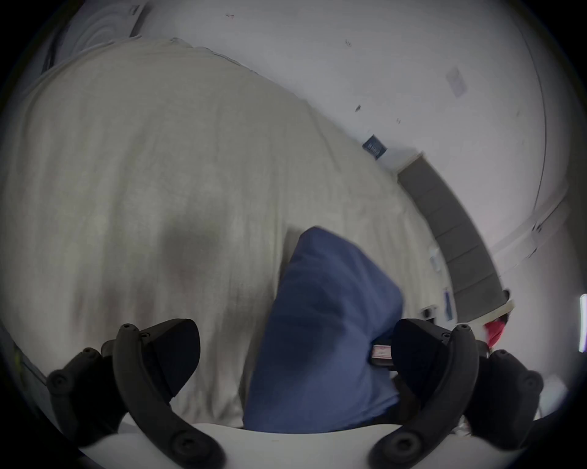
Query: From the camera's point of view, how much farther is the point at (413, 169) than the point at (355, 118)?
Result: 14.3 centimetres
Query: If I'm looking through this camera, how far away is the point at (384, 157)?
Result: 109.9 centimetres
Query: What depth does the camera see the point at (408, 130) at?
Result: 89.2 centimetres
